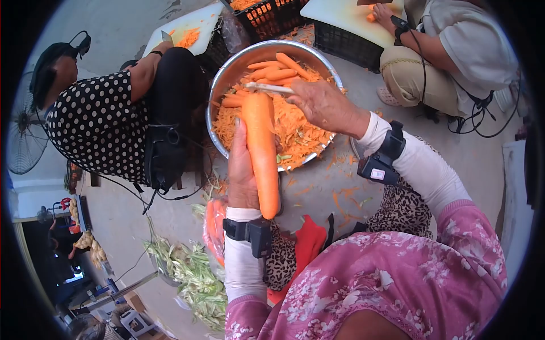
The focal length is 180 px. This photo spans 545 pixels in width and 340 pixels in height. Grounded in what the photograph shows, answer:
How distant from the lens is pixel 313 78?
0.663 meters

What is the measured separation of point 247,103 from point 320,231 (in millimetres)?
448

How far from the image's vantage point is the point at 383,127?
0.218 metres

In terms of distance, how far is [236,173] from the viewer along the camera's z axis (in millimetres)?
269

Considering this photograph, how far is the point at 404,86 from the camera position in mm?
349

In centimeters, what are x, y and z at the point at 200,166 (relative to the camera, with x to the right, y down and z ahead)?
(-36.7, 0.6, 82.5)

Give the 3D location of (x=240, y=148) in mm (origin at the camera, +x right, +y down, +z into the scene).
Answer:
(-51, -26, 264)

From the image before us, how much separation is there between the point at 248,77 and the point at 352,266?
82.5cm

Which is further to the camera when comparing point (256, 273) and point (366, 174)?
point (256, 273)

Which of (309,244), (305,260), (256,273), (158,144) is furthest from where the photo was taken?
(158,144)

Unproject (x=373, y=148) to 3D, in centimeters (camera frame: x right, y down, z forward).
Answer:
(15.3, -2.6, 23.6)

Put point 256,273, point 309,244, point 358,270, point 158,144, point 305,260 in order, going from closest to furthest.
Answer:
point 358,270 < point 256,273 < point 305,260 < point 309,244 < point 158,144

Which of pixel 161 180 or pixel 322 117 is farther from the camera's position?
pixel 161 180

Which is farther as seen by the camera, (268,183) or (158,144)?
(158,144)

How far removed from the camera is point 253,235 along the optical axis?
0.259m

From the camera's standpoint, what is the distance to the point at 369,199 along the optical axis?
671mm

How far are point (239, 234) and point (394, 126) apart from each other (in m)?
0.309

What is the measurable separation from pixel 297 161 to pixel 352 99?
406 millimetres

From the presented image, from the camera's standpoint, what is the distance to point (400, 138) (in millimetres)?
208

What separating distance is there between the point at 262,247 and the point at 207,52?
2.839 feet

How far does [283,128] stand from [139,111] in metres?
0.492

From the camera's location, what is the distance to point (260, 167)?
267mm

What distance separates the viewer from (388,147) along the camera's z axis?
21.9 cm
